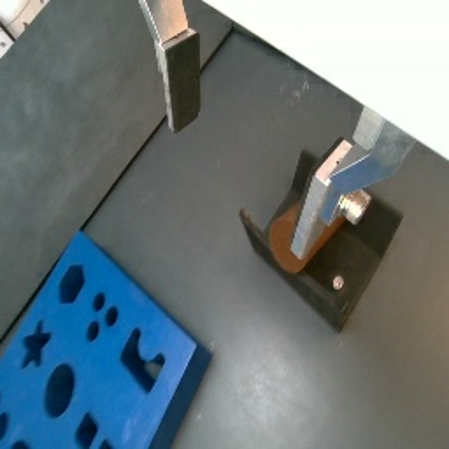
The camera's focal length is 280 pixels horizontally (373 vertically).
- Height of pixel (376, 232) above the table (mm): 20
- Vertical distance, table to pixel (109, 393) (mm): 51
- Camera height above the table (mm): 317
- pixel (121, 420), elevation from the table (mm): 50
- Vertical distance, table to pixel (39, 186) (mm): 66
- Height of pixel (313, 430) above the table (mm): 0
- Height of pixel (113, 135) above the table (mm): 39
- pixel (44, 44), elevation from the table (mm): 145
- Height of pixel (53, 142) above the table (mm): 82
